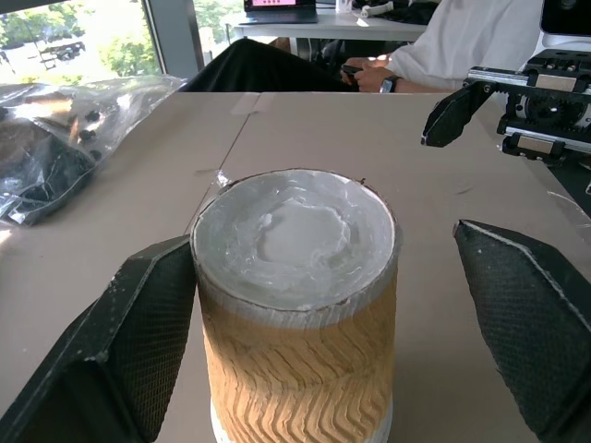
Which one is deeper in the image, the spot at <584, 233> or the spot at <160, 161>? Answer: The spot at <160, 161>.
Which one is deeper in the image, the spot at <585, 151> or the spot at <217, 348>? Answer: The spot at <585, 151>.
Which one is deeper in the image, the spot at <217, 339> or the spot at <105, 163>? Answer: The spot at <105, 163>.
